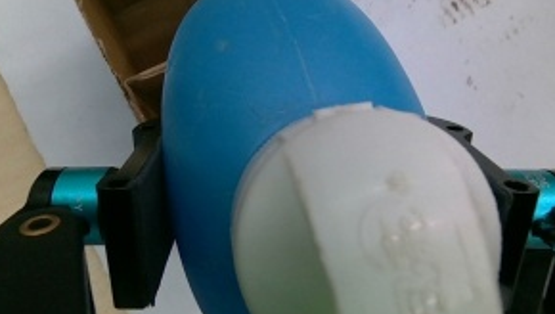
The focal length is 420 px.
Point (x=552, y=201) is how far from the camera? I need it in cm. Roughly is fine. Reply in plain English.
Answer: Depth: 9 centimeters.
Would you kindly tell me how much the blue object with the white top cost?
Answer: I'm sorry, but I can't tell its price from the photo.
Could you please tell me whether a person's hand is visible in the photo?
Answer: No, there isn't one.
Depth order question: does point (x=67, y=90) come after point (x=201, y=123) going away from the camera? (yes/no)
Answer: yes
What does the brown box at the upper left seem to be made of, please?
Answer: It seems to be made of cardboard.
Check which of the blue bottle at pixel (x=276, y=98) and point (x=29, y=48) is farther from the camera. Reply in plain English.
Answer: The farther one is point (x=29, y=48).
Looking at this photo, what's the depth of point (x=217, y=200)? I need it in cm. Roughly is fine. Reply in plain English.
Answer: I'd estimate 8 centimeters.
